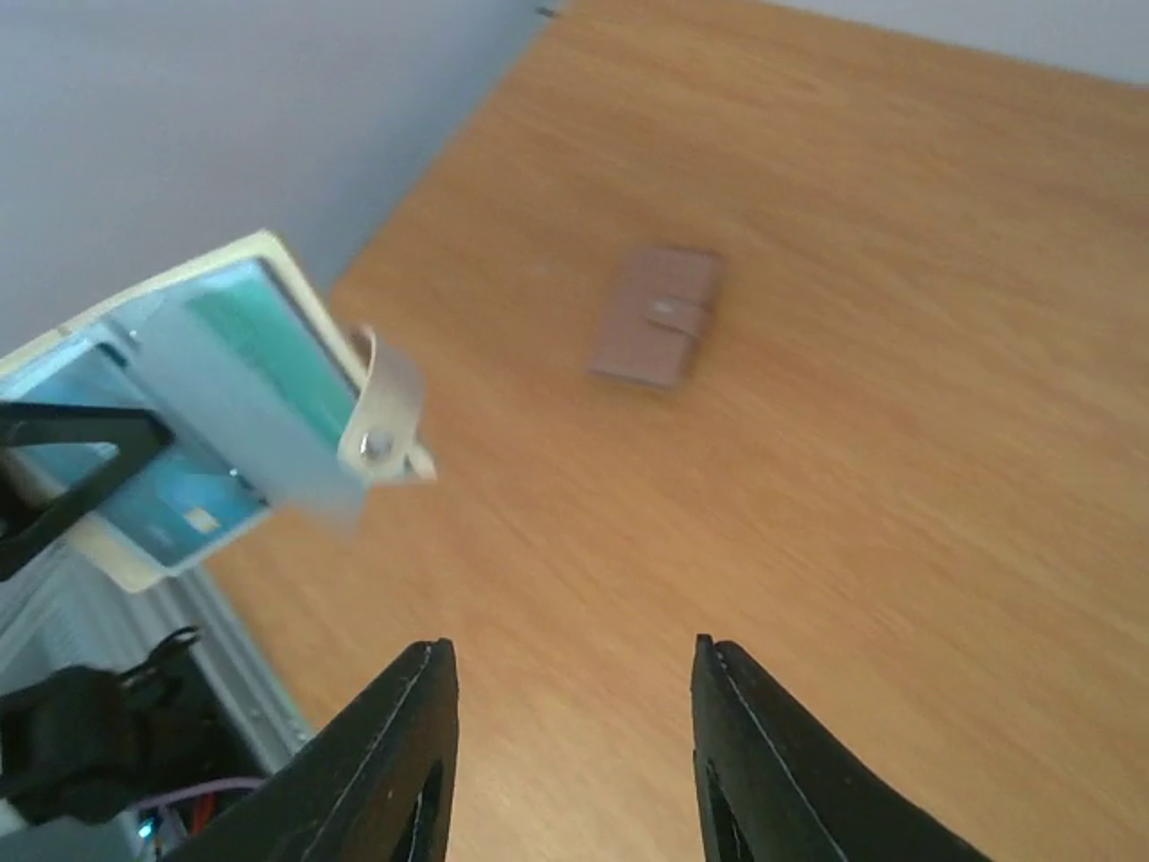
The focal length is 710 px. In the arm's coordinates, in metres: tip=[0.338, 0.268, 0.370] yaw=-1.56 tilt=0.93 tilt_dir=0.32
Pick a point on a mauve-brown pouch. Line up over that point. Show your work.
Mauve-brown pouch: pixel (656, 322)
Where the gripper would land: (816, 725)
Error right in the image ≈ -0.074 m
Error up in the image ≈ 0.270 m
Image right, in the arm's axes = (cos(yaw), sin(yaw)) = (cos(-1.56), sin(-1.56)) = (0.011, -1.000)
Image up, in the arm's axes = (-sin(yaw), cos(yaw)) = (1.000, 0.011)
Move = error right · image right + error up · image up = -0.074 · (0.011, -1.000) + 0.270 · (1.000, 0.011) = (0.269, 0.077) m
Goal = tip + move = (0.338, 0.268) + (0.269, 0.077) = (0.607, 0.345) m
Length of the move = √(0.269² + 0.077²) = 0.280 m
Lined up already (within 0.02 m)? 0.280 ≥ 0.02, so no
